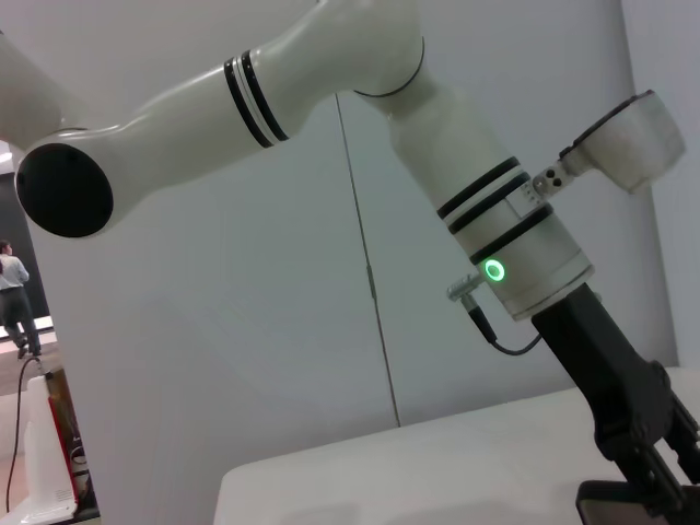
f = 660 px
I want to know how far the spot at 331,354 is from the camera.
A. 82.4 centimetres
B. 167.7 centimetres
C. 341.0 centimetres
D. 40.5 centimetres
A
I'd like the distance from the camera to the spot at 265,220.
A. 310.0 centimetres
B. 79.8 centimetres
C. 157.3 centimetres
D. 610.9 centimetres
B
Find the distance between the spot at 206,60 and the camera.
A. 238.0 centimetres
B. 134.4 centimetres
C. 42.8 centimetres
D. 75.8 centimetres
D
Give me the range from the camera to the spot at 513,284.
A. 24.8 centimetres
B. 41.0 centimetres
B
